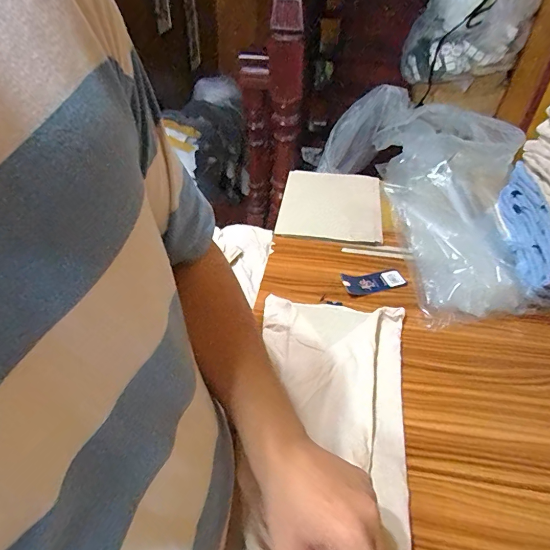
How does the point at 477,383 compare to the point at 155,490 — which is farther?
the point at 477,383

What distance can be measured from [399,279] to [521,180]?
28.8 centimetres

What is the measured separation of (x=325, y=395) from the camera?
512 millimetres

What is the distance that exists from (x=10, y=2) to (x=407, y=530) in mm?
522

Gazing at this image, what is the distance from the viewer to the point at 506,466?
0.463m

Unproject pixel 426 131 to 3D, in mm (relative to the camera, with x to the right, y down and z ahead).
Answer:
(630, -596, 1625)

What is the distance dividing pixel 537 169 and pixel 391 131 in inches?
43.66

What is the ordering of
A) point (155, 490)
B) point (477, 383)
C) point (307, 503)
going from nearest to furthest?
point (155, 490), point (307, 503), point (477, 383)

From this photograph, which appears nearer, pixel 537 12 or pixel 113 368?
pixel 113 368

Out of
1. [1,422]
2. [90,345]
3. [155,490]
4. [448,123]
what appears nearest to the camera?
[1,422]

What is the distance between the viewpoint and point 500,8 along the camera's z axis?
137.7 centimetres

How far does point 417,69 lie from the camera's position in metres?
1.670

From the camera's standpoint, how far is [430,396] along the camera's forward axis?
20.94 inches

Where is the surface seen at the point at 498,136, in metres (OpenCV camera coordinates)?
(0.791, -0.491, 1.384)

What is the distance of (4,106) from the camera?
16.5cm

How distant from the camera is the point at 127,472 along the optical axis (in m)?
0.240

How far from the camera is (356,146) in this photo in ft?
5.880

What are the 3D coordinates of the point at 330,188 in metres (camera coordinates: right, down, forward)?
(0.128, -0.199, 0.900)

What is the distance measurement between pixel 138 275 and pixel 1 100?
0.105 m

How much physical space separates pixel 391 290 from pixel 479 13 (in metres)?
1.374

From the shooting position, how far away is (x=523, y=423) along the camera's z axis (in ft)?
1.656

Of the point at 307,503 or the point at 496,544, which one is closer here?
the point at 307,503

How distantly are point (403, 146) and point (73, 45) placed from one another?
5.427 ft
